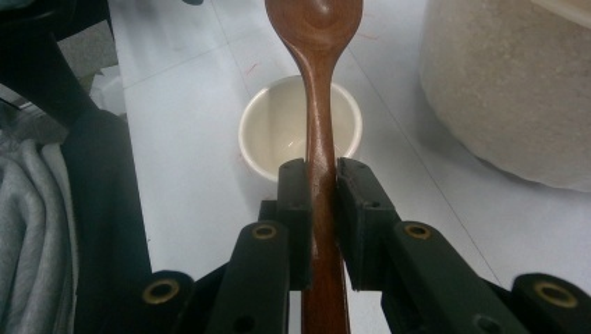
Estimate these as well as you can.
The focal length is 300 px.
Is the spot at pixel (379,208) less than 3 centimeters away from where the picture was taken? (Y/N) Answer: N
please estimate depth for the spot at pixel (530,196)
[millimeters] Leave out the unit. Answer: 185
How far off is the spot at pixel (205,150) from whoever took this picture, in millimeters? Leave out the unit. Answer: 238
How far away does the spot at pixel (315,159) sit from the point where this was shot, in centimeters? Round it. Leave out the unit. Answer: 10
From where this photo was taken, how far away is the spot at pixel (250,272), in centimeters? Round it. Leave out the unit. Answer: 6
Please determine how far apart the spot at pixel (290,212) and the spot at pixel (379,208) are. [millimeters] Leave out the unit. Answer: 21
